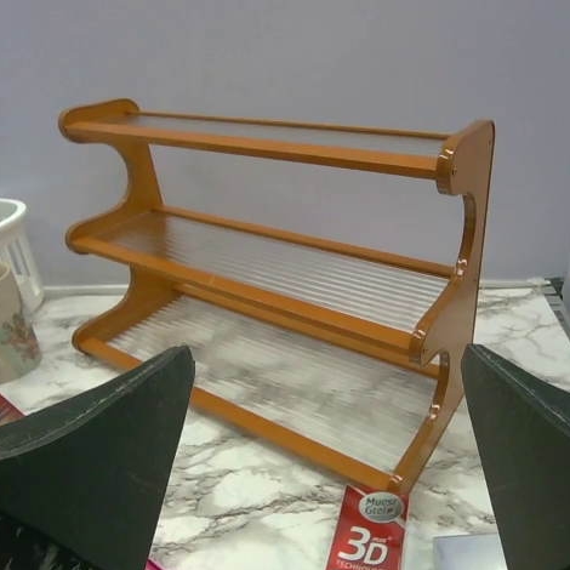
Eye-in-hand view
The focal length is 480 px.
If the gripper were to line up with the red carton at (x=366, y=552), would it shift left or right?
right

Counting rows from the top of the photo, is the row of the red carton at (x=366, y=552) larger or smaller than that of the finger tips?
larger

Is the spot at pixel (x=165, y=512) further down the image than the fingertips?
yes

